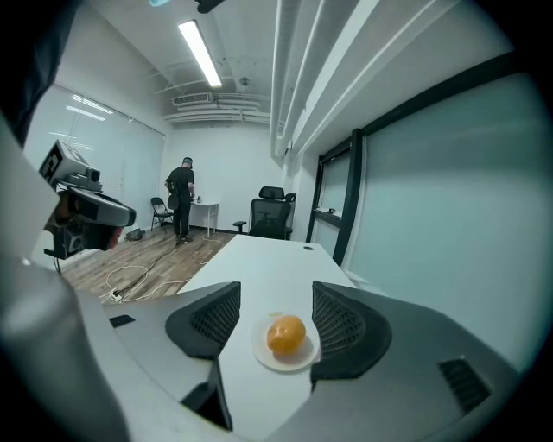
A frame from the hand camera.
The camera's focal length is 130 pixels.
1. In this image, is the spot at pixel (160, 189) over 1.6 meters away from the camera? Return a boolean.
true
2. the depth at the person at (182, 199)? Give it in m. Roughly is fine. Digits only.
2.1
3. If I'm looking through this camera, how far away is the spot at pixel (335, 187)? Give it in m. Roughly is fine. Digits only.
1.5
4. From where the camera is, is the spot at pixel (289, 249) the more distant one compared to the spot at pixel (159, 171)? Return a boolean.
false
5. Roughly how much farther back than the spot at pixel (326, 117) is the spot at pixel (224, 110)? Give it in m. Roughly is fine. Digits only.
1.1
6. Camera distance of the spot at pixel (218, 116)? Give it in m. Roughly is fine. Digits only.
2.3
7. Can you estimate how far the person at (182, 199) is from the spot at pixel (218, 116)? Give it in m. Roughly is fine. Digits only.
2.0
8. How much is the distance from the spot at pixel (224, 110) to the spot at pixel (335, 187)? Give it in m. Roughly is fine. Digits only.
2.8
